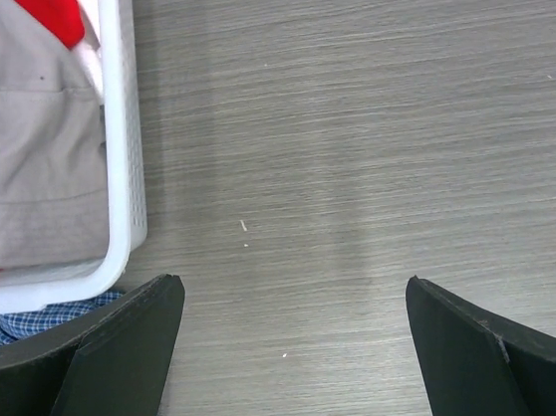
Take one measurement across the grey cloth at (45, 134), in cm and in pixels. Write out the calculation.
Real span ≈ 16.5 cm
Opposite edges: (45, 29), (45, 263)
Span in the image = 263 - 29 = 234 px
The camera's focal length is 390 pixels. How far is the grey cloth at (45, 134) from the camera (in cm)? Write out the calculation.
Depth = focal length * real span / span in the image = 390 * 16.5 / 234 = 27.5 cm
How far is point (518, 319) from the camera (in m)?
0.327
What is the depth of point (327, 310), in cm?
33.9
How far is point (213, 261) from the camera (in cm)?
34.8
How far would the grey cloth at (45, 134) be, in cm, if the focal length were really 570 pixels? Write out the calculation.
Depth = focal length * real span / span in the image = 570 * 16.5 / 234 = 40.2 cm
